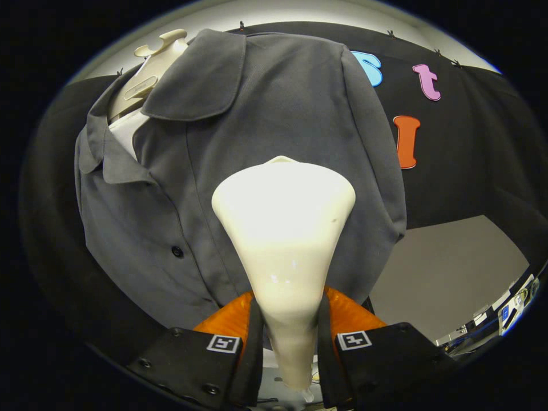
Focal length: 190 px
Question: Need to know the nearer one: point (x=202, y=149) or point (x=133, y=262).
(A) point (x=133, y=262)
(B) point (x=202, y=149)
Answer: B

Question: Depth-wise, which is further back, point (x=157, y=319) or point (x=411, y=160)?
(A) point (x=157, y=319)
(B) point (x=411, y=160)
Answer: B

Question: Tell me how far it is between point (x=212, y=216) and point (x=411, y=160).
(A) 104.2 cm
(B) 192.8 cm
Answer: A

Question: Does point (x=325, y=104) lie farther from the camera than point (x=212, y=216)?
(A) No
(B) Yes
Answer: A

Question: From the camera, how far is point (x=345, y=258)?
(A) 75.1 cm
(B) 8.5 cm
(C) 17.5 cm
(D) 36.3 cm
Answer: C

